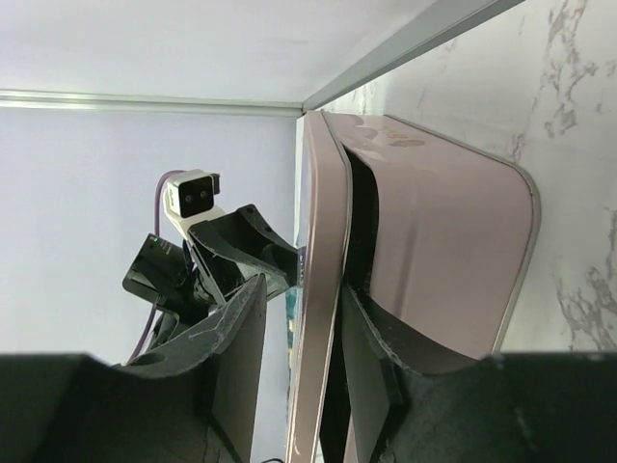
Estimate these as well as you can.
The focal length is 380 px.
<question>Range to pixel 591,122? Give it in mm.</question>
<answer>111 mm</answer>
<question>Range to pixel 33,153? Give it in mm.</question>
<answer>779 mm</answer>
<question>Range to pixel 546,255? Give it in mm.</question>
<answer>128 mm</answer>
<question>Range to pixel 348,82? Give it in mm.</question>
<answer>409 mm</answer>
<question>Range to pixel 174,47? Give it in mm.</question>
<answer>379 mm</answer>
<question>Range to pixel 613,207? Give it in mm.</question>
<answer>104 mm</answer>
